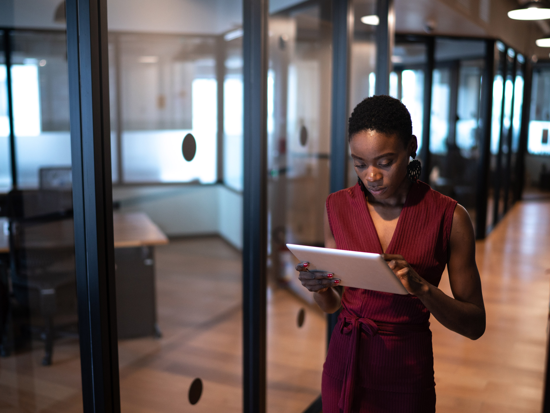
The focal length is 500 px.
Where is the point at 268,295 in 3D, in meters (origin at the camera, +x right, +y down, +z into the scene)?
(-0.06, 0.81, 4.58)

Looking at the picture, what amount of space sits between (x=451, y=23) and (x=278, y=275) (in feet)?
11.9

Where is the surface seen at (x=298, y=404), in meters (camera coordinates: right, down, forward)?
(0.14, 1.20, 3.05)

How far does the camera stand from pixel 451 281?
134 centimetres

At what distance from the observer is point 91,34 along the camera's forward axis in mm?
1437

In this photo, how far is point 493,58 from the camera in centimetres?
690

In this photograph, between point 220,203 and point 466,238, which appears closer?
point 466,238

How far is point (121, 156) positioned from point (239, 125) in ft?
2.23

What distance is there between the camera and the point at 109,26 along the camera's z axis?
5.18 ft

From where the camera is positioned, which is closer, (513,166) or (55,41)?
(55,41)

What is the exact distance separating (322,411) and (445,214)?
0.79m

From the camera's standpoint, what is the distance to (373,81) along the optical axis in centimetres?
360

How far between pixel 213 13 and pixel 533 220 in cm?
791

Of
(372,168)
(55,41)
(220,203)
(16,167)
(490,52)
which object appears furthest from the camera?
(490,52)

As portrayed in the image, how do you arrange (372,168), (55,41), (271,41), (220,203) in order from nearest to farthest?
(372,168) < (55,41) < (220,203) < (271,41)

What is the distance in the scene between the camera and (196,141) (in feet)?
7.72

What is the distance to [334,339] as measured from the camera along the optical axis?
147cm

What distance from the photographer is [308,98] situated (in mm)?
4437

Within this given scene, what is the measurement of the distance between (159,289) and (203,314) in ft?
2.09

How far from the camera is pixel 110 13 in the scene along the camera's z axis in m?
1.67

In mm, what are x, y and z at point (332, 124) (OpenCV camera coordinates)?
(334, -474, 2912)

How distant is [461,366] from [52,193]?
2925mm
